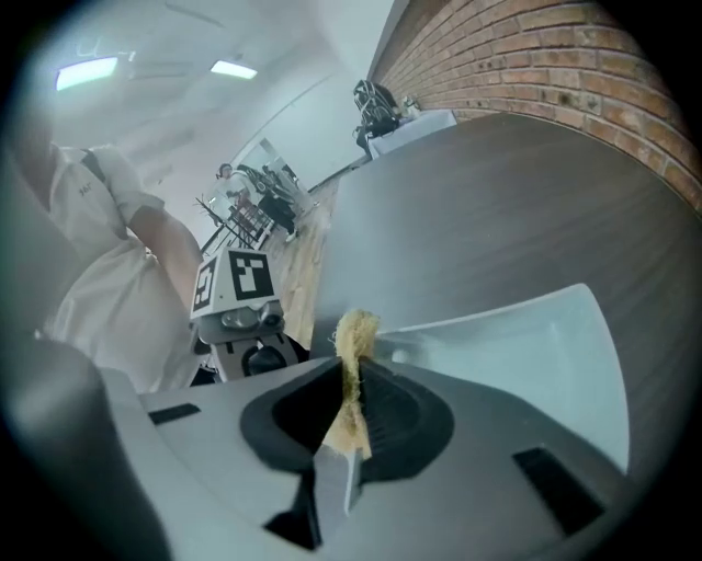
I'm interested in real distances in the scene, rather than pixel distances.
How far from the spot at pixel (441,159) is the spot at pixel (260,161)?
457.9 centimeters.

what depth is the spot at pixel (499,304) at
12.8 centimeters.

How far away from the viewer does the spot at pixel (441,159) sit?
33.8 centimeters.

